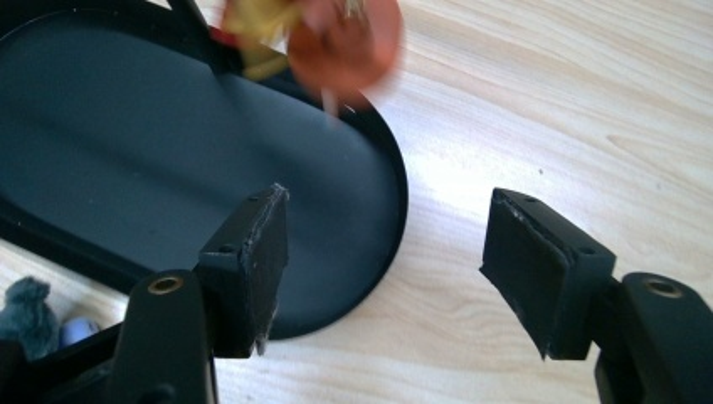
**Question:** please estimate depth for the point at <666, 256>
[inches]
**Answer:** around 8.8 inches

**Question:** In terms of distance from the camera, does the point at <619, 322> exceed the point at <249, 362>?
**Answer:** nope

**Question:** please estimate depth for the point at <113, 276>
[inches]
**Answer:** around 8.5 inches

